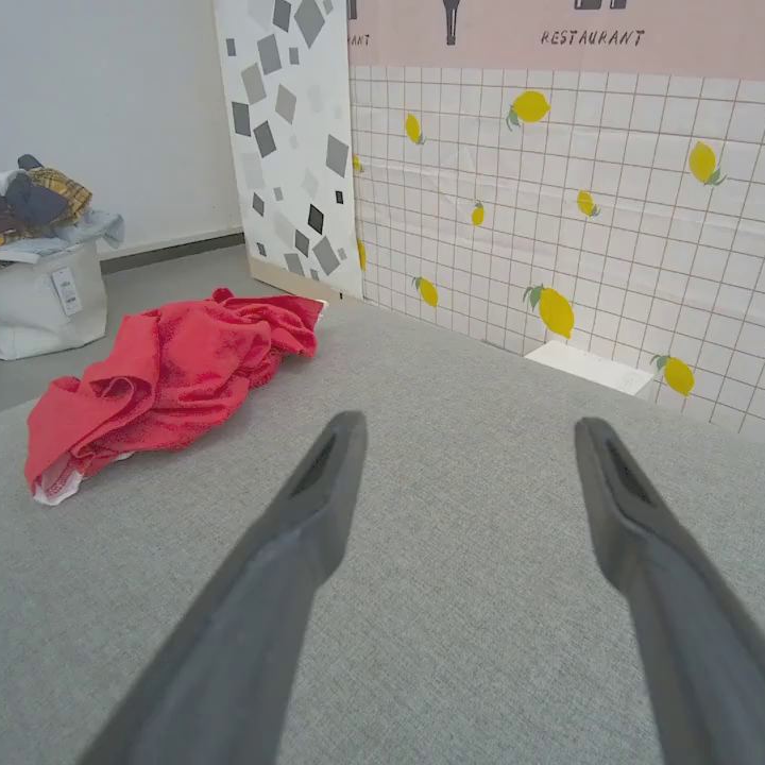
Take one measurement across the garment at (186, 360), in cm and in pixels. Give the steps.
Actual span ≈ 23.2 cm
Opposite edges: (24, 472), (282, 295)
Span in pixels = √((282 - 24)² + (472 - 295)²) = 313 px
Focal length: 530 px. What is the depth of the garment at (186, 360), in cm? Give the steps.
Distance from the camera = focal length · actual span / span in pixels = 530 · 23.2 / 313 = 39.3 cm
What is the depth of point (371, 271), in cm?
132.3
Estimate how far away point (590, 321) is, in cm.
98.8
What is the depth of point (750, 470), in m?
0.37
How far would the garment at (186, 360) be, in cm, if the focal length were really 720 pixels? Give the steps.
Distance from the camera = focal length · actual span / span in pixels = 720 · 23.2 / 313 = 53.4 cm
